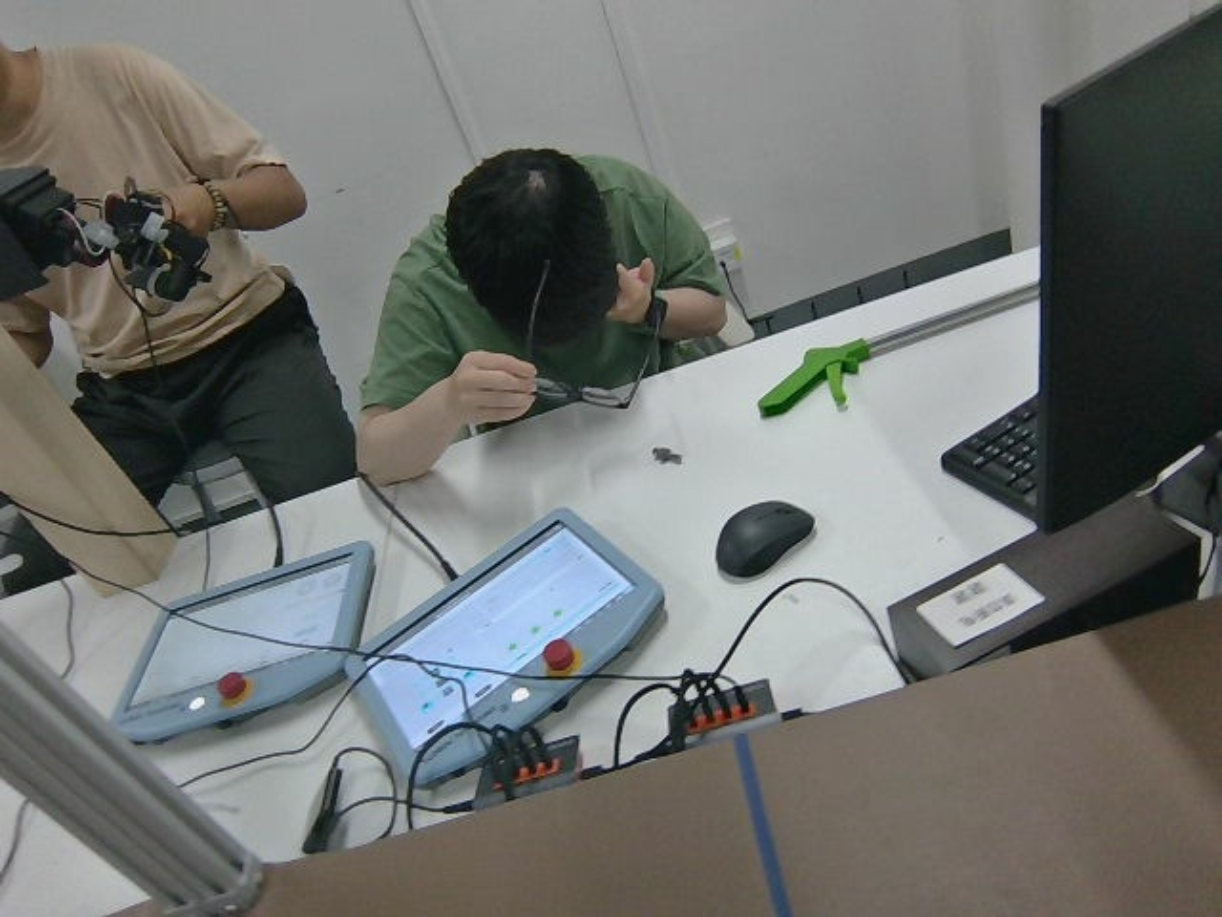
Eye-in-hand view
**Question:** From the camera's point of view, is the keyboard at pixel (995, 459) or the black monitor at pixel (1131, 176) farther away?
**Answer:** The keyboard

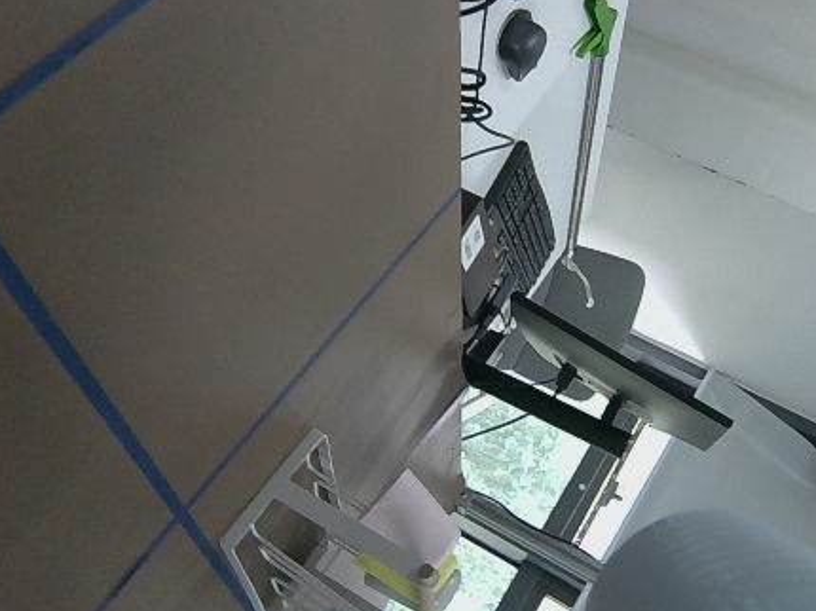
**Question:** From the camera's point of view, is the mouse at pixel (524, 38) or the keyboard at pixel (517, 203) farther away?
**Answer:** The keyboard

